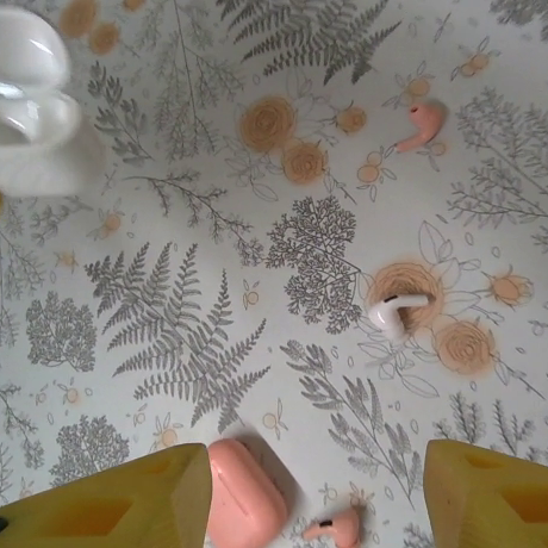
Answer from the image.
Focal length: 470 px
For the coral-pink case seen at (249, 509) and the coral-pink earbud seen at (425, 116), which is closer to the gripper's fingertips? the coral-pink case
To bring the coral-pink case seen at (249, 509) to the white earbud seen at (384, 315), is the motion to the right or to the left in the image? right
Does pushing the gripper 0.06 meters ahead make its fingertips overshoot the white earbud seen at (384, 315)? no
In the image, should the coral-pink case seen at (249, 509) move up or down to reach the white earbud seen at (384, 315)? up
